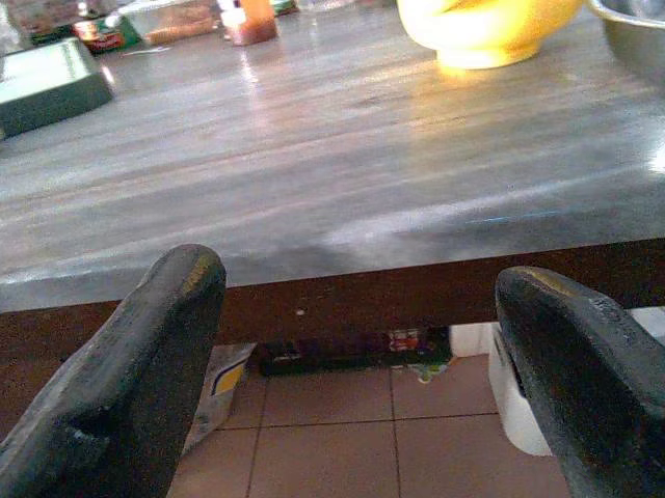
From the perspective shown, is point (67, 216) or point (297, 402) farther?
point (297, 402)

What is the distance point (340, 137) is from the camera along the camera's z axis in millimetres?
195

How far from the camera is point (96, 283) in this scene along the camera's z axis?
15.6 centimetres

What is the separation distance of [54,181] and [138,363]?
0.203m

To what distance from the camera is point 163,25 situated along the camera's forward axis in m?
0.526

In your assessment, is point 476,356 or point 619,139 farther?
point 476,356

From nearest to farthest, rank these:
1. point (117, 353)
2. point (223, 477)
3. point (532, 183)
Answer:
point (117, 353), point (532, 183), point (223, 477)

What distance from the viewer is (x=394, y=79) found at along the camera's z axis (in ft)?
0.800

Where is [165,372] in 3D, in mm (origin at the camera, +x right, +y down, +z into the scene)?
(-28, 21, 68)

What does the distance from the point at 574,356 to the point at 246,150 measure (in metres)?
0.168

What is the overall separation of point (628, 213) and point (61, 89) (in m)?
0.366

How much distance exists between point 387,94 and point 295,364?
0.819 meters

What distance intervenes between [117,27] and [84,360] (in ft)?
1.999

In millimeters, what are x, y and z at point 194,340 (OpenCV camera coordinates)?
(-27, 18, 80)

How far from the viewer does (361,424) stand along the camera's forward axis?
2.769 ft

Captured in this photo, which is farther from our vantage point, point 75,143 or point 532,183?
point 75,143

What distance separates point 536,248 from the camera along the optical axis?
5.37 inches

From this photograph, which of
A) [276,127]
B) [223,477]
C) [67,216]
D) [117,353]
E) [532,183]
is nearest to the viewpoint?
[117,353]

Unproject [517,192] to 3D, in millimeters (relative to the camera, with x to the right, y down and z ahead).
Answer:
(60, -18, 139)

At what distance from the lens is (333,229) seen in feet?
0.468

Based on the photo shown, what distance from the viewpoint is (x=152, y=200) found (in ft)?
0.592

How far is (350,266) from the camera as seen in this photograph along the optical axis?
0.475 ft

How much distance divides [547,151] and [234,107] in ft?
0.590
